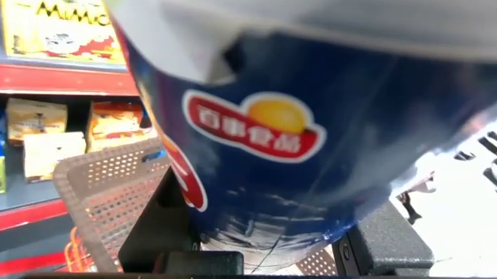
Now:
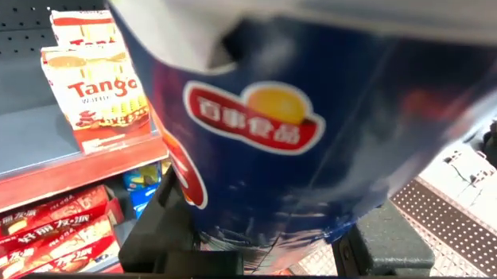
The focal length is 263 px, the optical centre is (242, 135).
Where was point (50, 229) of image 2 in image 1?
out of view
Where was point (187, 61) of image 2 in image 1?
moved
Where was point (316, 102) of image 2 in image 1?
on the gripper
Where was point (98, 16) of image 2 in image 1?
out of view
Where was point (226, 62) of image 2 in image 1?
moved
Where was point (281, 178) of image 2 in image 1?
on the gripper
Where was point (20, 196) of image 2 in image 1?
out of view
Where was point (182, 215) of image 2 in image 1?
on the gripper
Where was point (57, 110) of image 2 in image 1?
out of view
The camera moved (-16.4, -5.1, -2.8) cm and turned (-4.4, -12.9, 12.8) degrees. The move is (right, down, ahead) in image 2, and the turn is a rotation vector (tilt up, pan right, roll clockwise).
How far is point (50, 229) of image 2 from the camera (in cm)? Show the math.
Same point in image 1: out of view, so can't triangulate
Depth by eye ≈ 57.8 cm
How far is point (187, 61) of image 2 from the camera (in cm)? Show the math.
Same point in image 1: it moved, so can't triangulate
Depth by eye ≈ 3.9 cm
